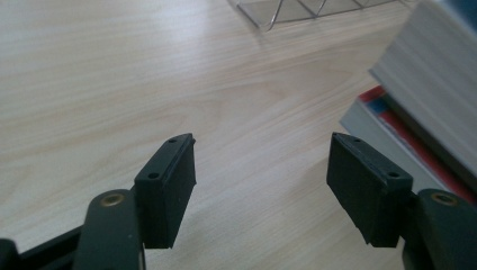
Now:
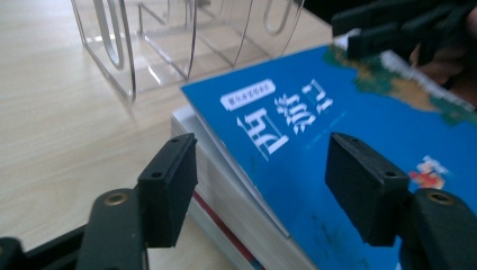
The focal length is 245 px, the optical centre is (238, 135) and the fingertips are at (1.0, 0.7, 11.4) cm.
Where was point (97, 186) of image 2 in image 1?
[238, 111]
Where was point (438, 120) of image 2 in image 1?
out of view
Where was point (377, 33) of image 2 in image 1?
out of view
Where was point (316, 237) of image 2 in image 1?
out of view
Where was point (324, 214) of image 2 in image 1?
out of view
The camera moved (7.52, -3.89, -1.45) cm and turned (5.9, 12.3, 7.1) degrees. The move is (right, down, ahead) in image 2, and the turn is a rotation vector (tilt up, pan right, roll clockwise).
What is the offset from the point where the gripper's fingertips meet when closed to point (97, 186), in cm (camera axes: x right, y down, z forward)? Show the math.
Same point in image 1: (238, 111)
Lens distortion: small
Without the rotation = (238, 111) rotated by (-5.9, -12.3, -7.1) degrees = (183, 140)
Shift in x = 183 − 97 = 86 px
Pixels from centre = 183 − 238 = -55 px
Depth = (focal length × move right − pixels from centre × move ahead) / shift = (245 × 7.52 − (-55) × (-1.45)) / 86 = (1842.4 − 79.75) / 86 = 1762.65 / 86 = 20.5 cm
Right of the camera = (x − centre x) × depth / focal length = (97 − 238) × 20.5 / 245 = -11.8 cm
Down from the camera = (y − centre y) × depth / focal length = (186 − 135) × 20.5 / 245 = 4.3 cm
Offset = (right, down, depth) − fingertips = (-11.8, 4.3, 20.5) − (1.0, 0.7, 11.4) = (-12.8, 3.6, 9.1) cm
If I closed now, would that point be between the fingertips? no
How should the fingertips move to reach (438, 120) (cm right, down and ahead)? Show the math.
Same point in image 1: out of view, so can't triangulate
Depth ≈ 20.7 cm
Right of the camera ≈ 17.1 cm
Down from the camera ≈ -1.2 cm
Offset = (right, down, depth) − fingertips = (17.1, -1.2, 20.7) − (1.0, 0.7, 11.4) = (16.1, -1.9, 9.3) cm
If I closed now, would that point be between the fingertips? no
